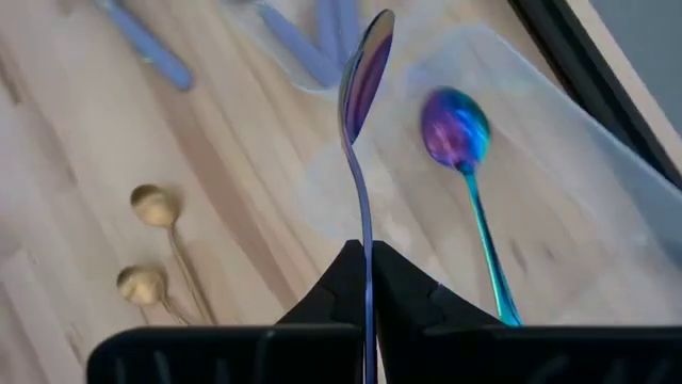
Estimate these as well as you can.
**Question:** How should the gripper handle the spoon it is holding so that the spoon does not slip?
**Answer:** It should keep a firm, steady grip on the thin handle and move slowly to prevent the spoon from twisting.

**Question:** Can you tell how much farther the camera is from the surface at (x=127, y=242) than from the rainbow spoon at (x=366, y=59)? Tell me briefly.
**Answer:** The surface at (x=127, y=242) is farther by 18.1 centimetres.

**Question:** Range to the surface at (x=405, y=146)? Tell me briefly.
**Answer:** Maybe 26.1 centimetres.

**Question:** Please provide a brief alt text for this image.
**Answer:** Gripper holding a spoon above a wooden surface

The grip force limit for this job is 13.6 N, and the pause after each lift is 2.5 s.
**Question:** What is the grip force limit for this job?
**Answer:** The grip force limit for this job is 13.6 N.

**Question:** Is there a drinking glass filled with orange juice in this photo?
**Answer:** No, there is no glass of orange juice in the photo.

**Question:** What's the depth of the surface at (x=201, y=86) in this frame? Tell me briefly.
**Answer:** 29.4 centimetres, roughly.

